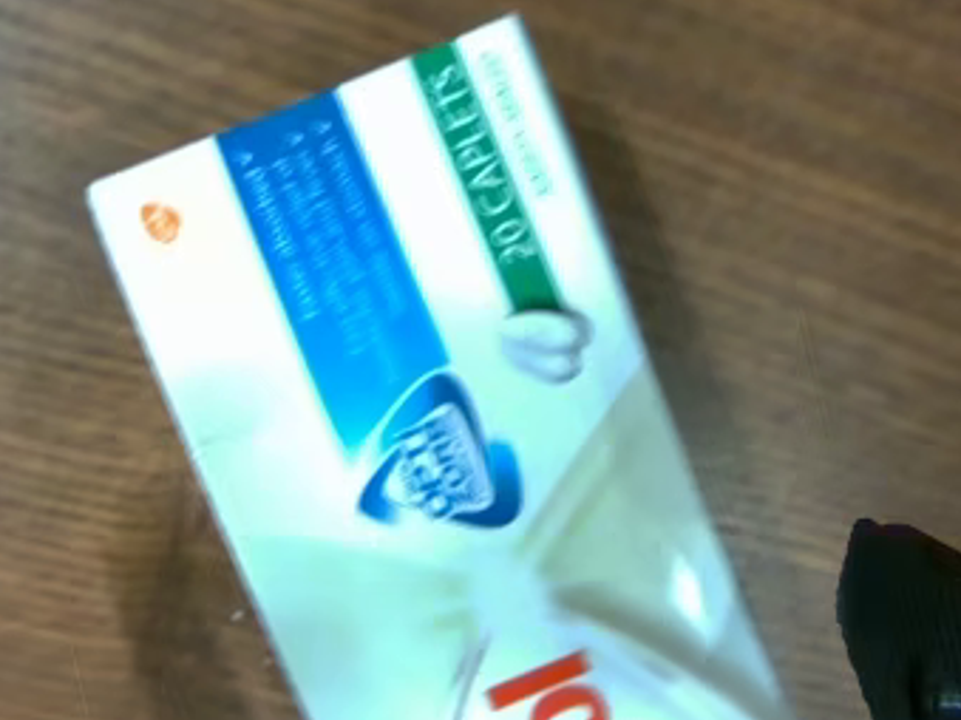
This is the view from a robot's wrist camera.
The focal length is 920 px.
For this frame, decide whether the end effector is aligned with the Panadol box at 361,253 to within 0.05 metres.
yes

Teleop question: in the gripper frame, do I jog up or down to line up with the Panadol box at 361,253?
up

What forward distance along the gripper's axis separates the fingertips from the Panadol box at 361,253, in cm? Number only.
1.8

